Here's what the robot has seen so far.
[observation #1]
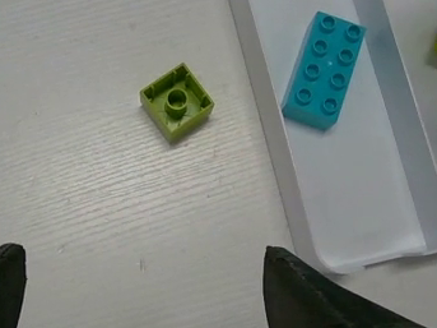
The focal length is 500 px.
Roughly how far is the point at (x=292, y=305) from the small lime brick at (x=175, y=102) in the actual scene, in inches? 8.1 inches
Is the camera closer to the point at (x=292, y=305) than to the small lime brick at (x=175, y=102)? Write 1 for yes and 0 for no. 1
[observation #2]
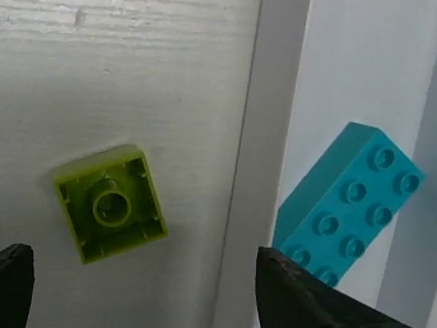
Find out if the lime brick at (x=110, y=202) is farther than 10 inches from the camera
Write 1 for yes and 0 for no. 0
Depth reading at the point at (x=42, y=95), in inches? 6.8 inches
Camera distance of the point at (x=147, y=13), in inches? 7.0 inches
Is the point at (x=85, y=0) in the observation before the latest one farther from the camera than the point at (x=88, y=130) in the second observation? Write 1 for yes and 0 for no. 1
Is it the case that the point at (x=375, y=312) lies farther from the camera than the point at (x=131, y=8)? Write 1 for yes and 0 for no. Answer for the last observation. 0
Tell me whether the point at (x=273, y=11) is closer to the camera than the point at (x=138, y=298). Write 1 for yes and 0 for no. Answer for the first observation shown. 0
